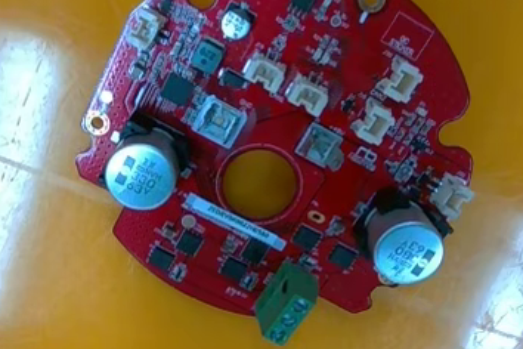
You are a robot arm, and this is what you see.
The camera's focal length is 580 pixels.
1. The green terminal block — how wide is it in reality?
0.7 inches.
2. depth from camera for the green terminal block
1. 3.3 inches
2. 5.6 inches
2
